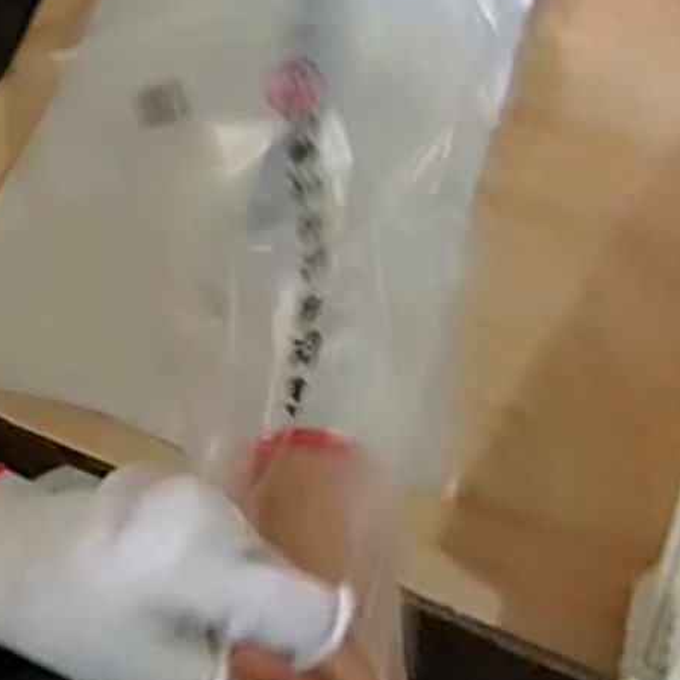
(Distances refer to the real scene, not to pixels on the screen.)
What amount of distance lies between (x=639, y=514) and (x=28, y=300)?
38.0cm

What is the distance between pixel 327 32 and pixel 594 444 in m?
0.328

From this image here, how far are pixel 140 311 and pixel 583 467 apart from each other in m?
0.276

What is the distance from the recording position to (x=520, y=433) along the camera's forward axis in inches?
24.63

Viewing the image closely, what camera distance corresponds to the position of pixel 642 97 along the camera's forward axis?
73.5 centimetres

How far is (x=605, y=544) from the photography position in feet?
1.987

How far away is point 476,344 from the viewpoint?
62.8 cm

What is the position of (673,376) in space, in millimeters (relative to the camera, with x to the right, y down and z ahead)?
(195, 19, 646)

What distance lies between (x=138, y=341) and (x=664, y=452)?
31.4 centimetres

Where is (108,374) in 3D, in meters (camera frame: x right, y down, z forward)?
(-0.139, 0.020, 0.576)

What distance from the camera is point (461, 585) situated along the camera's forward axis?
584 millimetres

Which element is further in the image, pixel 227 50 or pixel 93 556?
pixel 227 50

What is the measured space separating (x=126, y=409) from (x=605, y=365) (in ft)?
0.960

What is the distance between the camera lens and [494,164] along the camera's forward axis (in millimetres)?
683

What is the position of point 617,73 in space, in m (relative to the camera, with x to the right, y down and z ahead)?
(0.191, -0.191, 0.739)

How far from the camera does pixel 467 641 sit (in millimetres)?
1477

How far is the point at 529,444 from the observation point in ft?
2.046

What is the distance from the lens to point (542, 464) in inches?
24.43

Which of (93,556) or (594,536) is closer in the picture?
(93,556)

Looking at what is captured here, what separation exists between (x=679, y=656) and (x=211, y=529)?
27.7 centimetres
